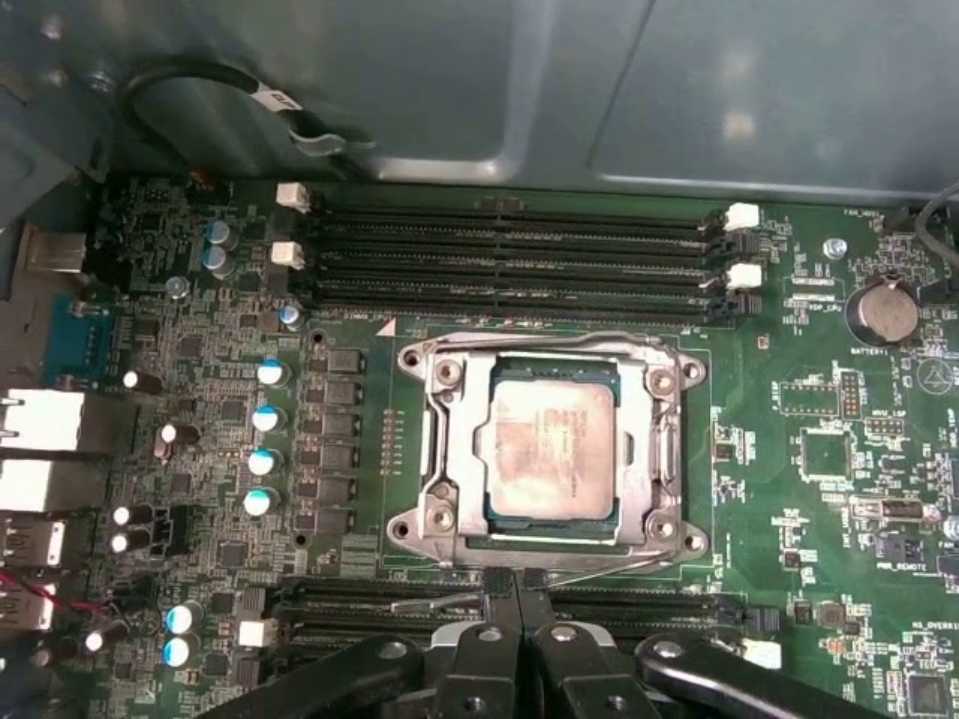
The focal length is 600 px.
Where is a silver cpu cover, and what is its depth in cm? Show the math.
Position in the image: (550, 448)
Opposite edges: (421, 451), (681, 451)
Apparent size = 681 - 421 = 260 px
Real size ≈ 8.3 cm
Distance = focal length * real size / apparent size = 600 * 8.3 / 260 = 19.2 cm
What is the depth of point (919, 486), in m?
0.196
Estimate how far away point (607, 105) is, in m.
0.163
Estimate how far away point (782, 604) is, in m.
0.189
